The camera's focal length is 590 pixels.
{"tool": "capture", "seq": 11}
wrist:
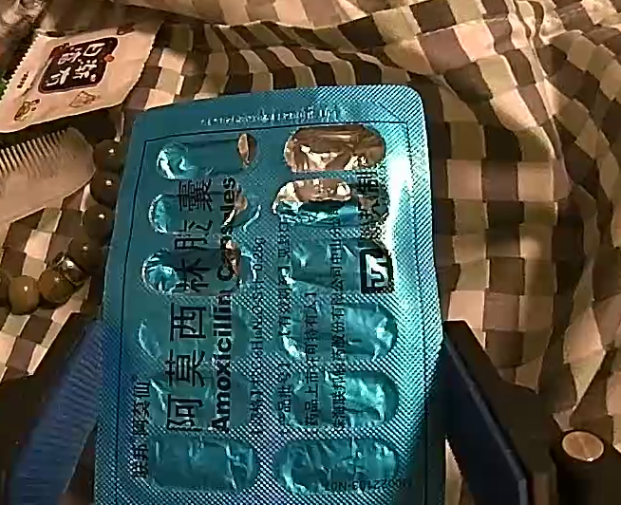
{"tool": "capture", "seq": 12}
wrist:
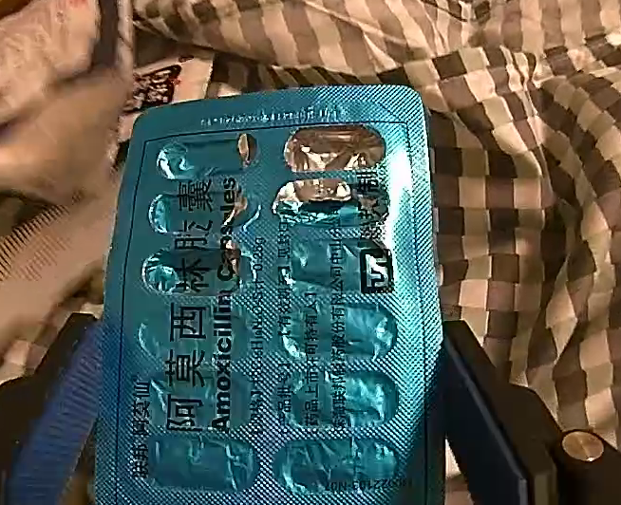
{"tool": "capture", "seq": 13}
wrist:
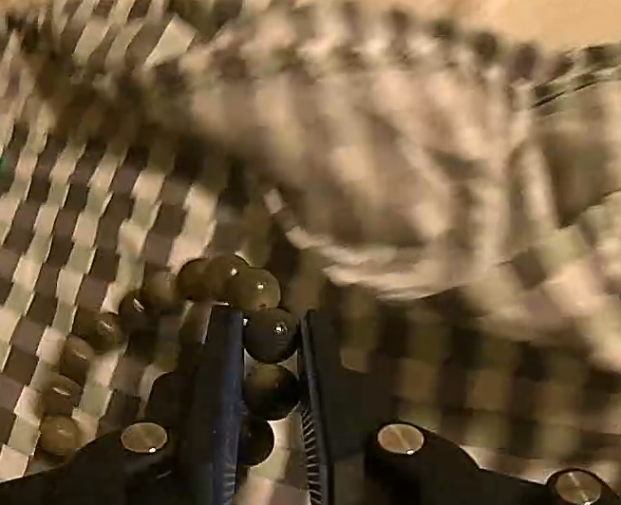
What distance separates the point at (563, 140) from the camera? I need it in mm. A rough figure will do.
180mm.

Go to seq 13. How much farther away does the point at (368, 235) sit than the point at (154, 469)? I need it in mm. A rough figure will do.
88mm.

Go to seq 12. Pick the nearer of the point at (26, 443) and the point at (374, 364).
The point at (26, 443).

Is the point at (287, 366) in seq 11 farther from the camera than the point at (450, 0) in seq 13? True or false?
False.

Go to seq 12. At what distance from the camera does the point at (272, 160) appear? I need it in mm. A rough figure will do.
121mm.

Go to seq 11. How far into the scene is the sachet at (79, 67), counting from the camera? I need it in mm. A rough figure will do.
195mm.

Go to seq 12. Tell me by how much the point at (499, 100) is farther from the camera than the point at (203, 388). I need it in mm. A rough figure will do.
80mm.

